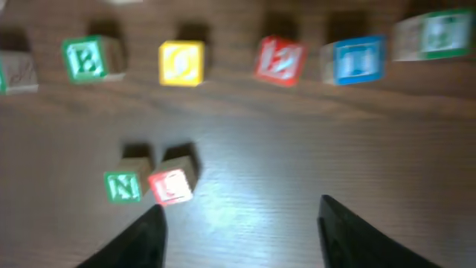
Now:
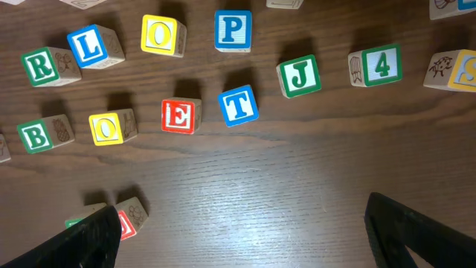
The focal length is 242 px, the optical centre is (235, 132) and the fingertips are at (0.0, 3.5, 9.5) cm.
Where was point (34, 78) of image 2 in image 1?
out of view
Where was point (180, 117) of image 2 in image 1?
[280, 63]
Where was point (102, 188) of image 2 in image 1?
[148, 140]
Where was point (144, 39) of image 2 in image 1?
out of view
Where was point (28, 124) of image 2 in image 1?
[79, 41]
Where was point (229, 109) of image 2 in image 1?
[342, 63]
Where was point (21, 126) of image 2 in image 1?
[69, 42]
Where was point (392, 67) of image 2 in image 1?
out of view
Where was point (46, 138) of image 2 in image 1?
[99, 64]
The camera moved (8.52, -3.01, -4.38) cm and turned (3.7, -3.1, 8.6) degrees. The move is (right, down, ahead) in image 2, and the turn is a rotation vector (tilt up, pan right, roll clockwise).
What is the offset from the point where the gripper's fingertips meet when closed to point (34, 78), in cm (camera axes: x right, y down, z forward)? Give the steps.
In image 1: out of view, so can't triangulate
Estimated depth: about 22.0 cm
Right of the camera: about -18.5 cm
Down from the camera: about -5.0 cm
Offset = (right, down, depth) - fingertips = (-18.5, -5.0, 22.0) - (0.0, 3.5, 9.5) = (-18.5, -8.5, 12.5) cm
Would closing now pinch that exact spot? no
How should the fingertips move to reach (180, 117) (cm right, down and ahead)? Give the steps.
In image 1: (280, 63)
Lens distortion: small
Without the rotation = (280, 63) rotated by (-3.7, 3.1, -8.6) degrees = (283, 72)
Parallax in x = 283 - 180 = 103 px
Pixels from centre = 283 - 235 = 48 px
Depth = (focal length * move right - pixels from centre * move ahead) / parallax = (242 * 8.52 - 48 * (-4.38)) / 103 = (2061.84 - (-210.24)) / 103 = 2272.08 / 103 = 22.1 cm
Right of the camera = (x - centre x) * depth / focal length = (180 - 235) * 22.1 / 242 = -5.0 cm
Down from the camera = (y - centre y) * depth / focal length = (117 - 132) * 22.1 / 242 = -1.4 cm
Offset = (right, down, depth) - fingertips = (-5.0, -1.4, 22.1) - (0.0, 3.5, 9.5) = (-5.0, -4.9, 12.6) cm
Would closing now pinch that exact spot? no
